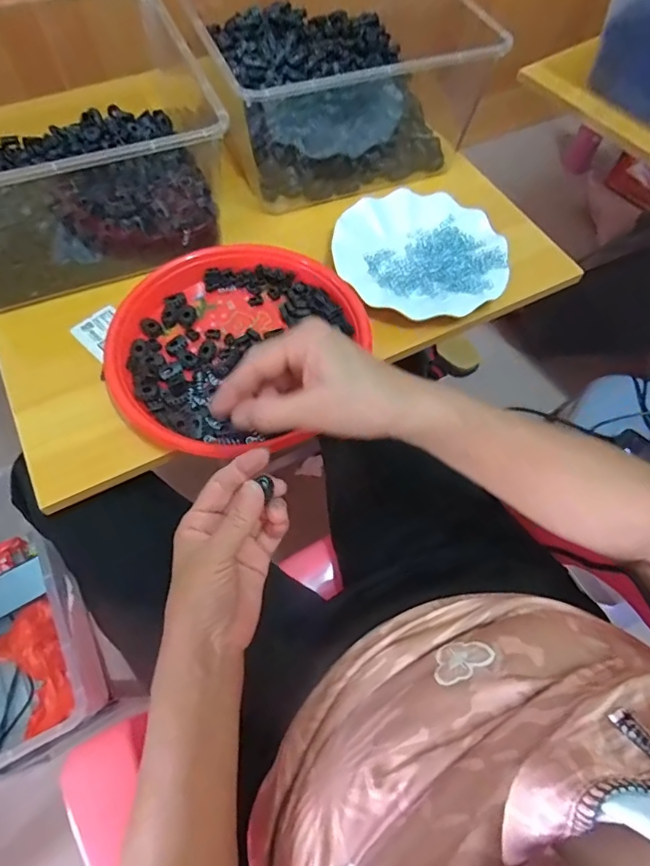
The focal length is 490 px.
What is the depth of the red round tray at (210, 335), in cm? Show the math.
Opposite edges: (103, 349), (372, 349)
Real size ≈ 25.9 cm
Apparent size = 372 − 103 = 269 px
Depth = focal length × real size / apparent size = 490 × 25.9 / 269 = 47.2 cm
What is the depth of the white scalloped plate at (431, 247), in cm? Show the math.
Opposite edges: (330, 252), (509, 252)
Real size ≈ 19.3 cm
Apparent size = 509 − 330 = 179 px
Depth = focal length × real size / apparent size = 490 × 19.3 / 179 = 52.8 cm
